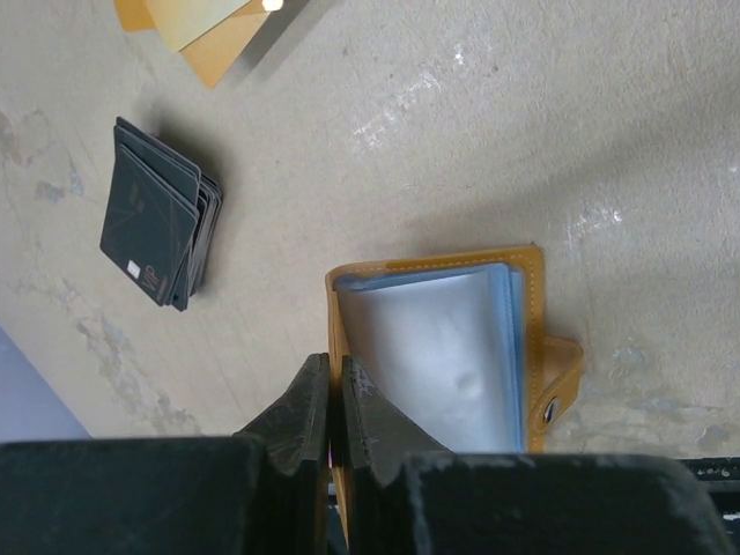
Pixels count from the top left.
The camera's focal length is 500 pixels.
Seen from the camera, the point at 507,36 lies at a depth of 15.9 centimeters.
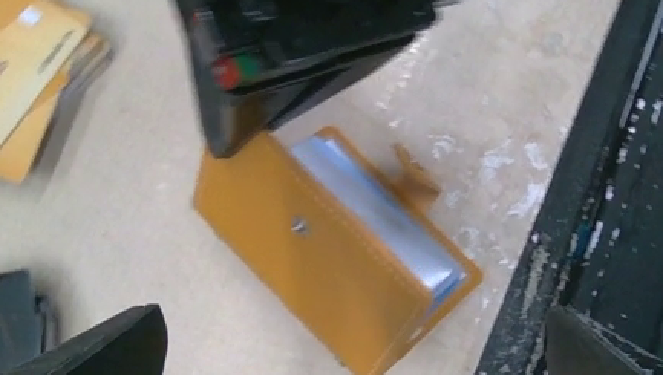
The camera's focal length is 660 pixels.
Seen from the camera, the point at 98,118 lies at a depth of 33.3 centimeters.
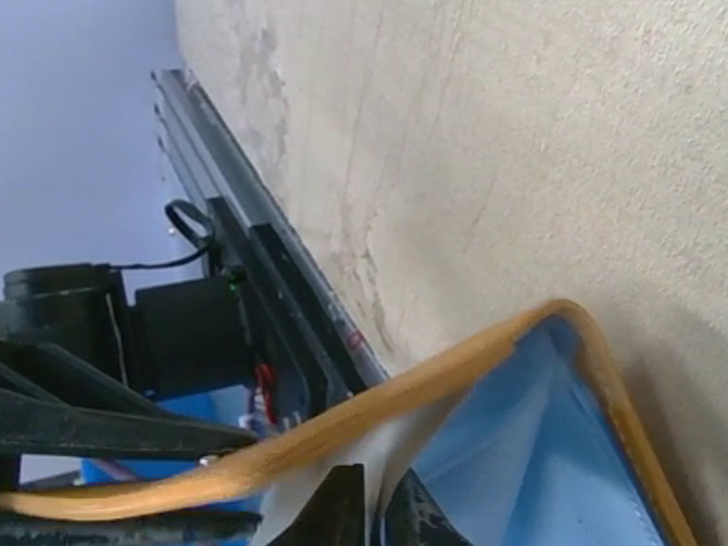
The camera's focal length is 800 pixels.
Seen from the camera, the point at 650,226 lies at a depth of 15.0 centimeters.
